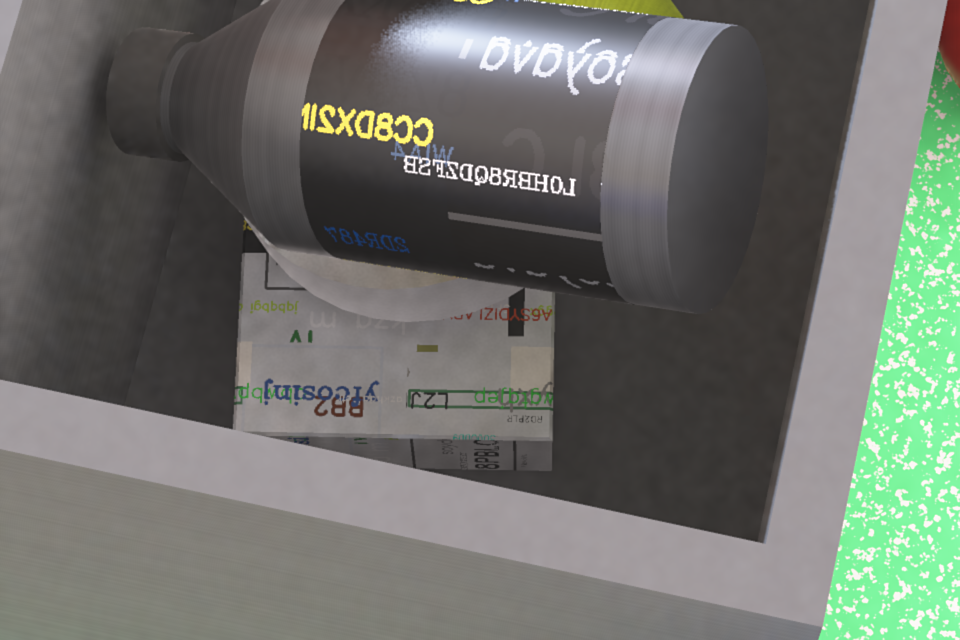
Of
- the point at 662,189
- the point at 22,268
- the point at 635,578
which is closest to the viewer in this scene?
the point at 635,578

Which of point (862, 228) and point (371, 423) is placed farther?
point (371, 423)

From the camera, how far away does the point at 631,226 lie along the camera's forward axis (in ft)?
2.257

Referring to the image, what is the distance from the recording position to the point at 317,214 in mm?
722

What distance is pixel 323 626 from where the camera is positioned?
2.374ft

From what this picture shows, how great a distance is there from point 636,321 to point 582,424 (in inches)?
1.28

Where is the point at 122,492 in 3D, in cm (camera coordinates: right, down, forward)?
(-7.1, 3.4, 65.5)

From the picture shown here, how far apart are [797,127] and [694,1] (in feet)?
0.154

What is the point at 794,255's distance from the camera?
2.911ft

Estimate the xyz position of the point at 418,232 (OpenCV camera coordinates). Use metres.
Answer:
(-0.013, -0.019, 0.713)

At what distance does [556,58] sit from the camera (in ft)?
2.289

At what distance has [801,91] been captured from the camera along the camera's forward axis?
90.4 centimetres

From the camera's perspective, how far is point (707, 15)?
0.912 metres

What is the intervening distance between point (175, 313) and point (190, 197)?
0.111ft

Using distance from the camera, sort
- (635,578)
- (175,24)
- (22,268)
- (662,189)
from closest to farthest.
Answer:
(635,578), (662,189), (22,268), (175,24)

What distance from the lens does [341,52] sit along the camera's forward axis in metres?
0.714

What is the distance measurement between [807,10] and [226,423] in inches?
7.83

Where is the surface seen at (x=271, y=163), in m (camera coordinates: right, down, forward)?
(-0.046, -0.034, 0.719)

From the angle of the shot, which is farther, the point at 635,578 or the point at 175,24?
the point at 175,24

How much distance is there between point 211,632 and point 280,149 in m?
0.117

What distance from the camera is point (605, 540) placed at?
25.06 inches

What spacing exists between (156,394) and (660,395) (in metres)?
0.135

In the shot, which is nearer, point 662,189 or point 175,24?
point 662,189
